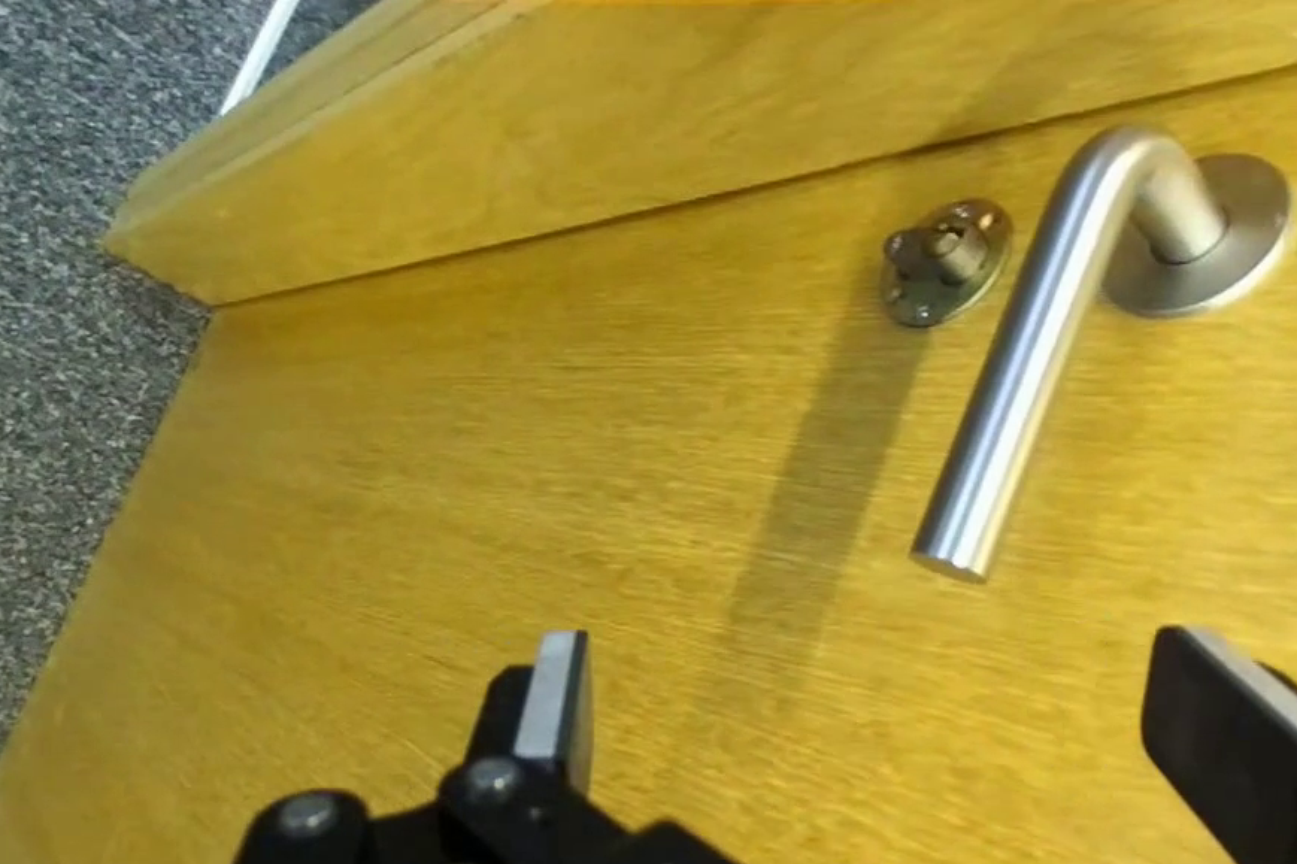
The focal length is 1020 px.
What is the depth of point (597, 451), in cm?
45.5
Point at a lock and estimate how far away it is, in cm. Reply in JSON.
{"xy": [947, 255], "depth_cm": 33.0}
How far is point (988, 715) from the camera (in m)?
0.272
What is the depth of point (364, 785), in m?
0.487
